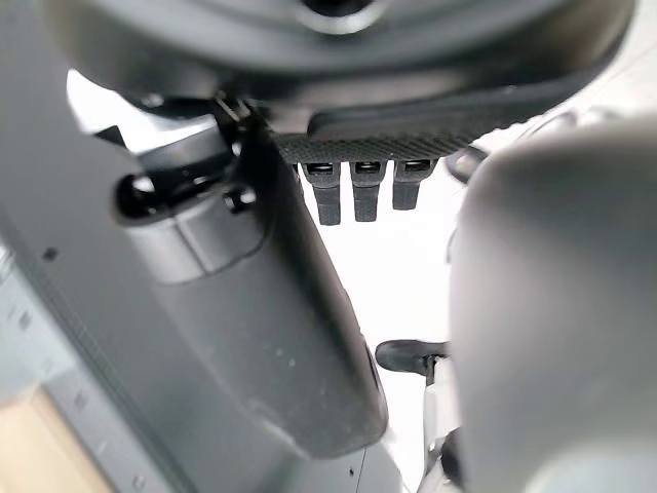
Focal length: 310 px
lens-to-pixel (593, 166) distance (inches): 2.9
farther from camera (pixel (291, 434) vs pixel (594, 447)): pixel (291, 434)
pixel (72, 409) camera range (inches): 9.6
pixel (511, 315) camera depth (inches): 2.9
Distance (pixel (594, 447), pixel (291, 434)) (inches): 2.4
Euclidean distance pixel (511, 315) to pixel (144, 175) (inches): 3.2
